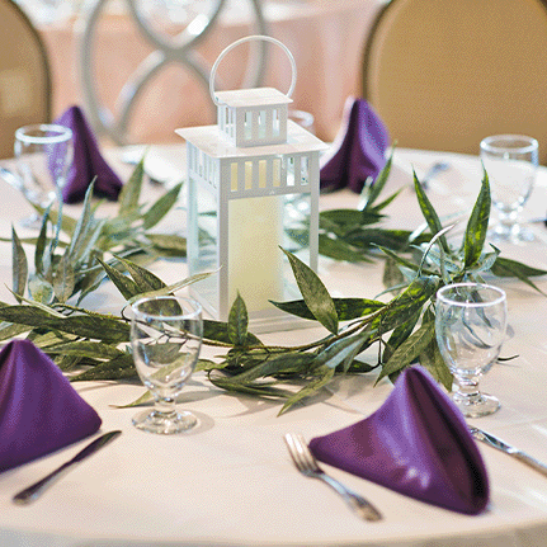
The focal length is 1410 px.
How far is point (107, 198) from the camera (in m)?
2.164
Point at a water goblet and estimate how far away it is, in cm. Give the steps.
Pixel: (471, 340)
Opposite edges: (468, 283), (474, 416)
Apparent size = √((474 − 468)² + (416 − 283)²) = 133 px
True size ≈ 13.2 cm
Depth = focal length × true size ÷ apparent size = 1410 × 13.2 ÷ 133 = 139.9 cm
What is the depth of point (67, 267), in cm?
171.2
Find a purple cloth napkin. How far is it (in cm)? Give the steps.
Pixel: (413, 447)
Opposite edges: (316, 437), (486, 475)
Apparent size = √((486 − 316)² + (475 − 437)²) = 174 px
True size ≈ 16.2 cm
Depth = focal length × true size ÷ apparent size = 1410 × 16.2 ÷ 174 = 131.3 cm
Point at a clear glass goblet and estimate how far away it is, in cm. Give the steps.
Pixel: (165, 357)
Opposite edges: (164, 433), (166, 296)
Apparent size = √((166 − 164)² + (433 − 296)²) = 137 px
True size ≈ 13.3 cm
Depth = focal length × true size ÷ apparent size = 1410 × 13.3 ÷ 137 = 136.9 cm
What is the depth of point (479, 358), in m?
1.409
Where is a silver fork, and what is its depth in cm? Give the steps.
Pixel: (319, 474)
Opposite edges: (284, 439), (380, 519)
Apparent size = √((380 − 284)² + (519 − 439)²) = 125 px
True size ≈ 11.7 cm
Depth = focal length × true size ÷ apparent size = 1410 × 11.7 ÷ 125 = 132.0 cm
